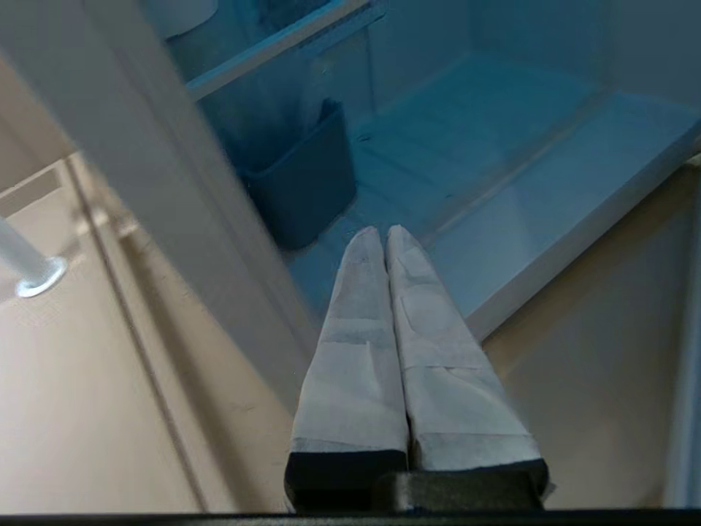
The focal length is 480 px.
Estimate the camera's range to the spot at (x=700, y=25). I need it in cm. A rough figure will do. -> 31
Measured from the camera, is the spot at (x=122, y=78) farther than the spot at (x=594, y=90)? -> nope
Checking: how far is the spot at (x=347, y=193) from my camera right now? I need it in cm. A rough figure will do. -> 38
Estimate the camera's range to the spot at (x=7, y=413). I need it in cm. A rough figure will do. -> 41
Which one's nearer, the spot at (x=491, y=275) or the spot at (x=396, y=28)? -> spot at (x=491, y=275)
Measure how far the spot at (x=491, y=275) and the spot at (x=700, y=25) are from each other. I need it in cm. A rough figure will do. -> 21
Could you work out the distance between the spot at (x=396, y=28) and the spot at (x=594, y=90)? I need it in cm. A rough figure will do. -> 17
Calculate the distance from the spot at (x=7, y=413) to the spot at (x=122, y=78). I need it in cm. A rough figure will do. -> 43
